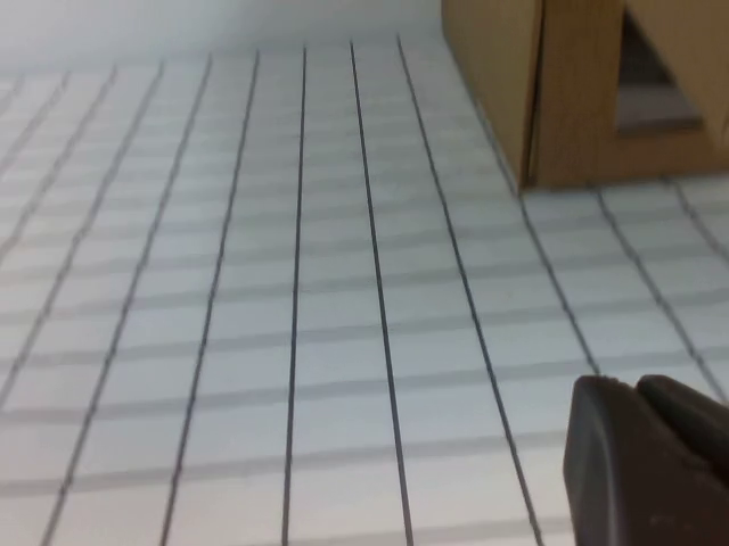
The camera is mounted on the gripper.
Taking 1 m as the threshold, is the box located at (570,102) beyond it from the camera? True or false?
False

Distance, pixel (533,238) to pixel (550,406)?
About 0.138 m

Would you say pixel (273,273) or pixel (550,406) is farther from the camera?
Pixel (273,273)

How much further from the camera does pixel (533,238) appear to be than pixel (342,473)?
About 0.127 m

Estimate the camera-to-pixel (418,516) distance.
About 0.280 m

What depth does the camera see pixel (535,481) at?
About 0.288 m

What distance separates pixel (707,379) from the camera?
About 0.324 m

